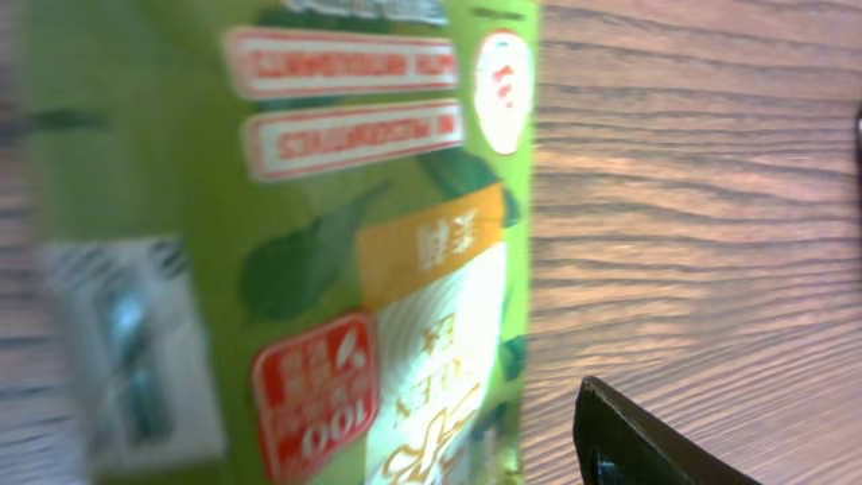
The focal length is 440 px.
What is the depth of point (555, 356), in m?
0.131
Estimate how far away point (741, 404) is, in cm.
18.8
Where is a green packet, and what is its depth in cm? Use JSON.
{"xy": [279, 143], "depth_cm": 7.1}
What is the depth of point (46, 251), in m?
0.068
